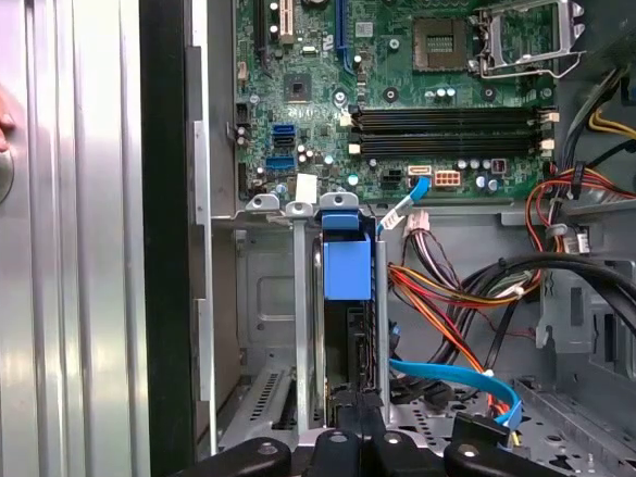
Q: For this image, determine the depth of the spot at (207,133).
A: 18.6 centimetres
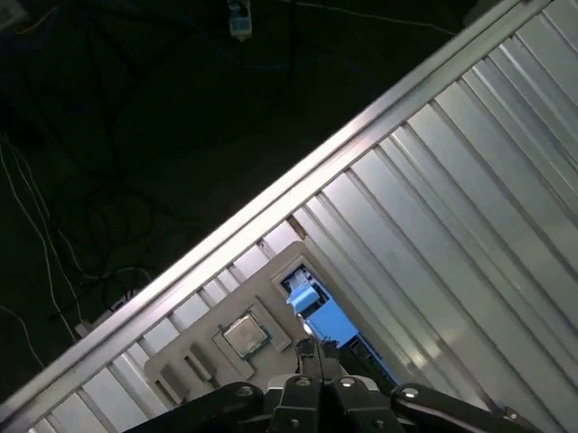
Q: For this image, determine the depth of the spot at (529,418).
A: 37.4 centimetres
